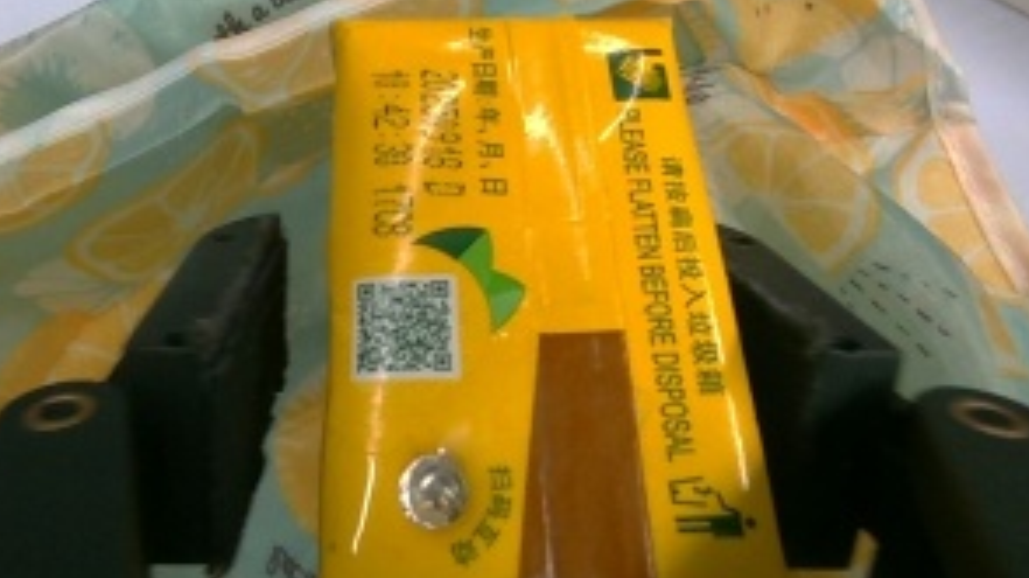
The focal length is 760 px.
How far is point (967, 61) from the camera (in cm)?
21.3
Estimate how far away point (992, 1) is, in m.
0.22
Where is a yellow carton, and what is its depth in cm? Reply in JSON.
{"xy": [547, 499], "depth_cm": 6.2}
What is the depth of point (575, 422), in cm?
6.6
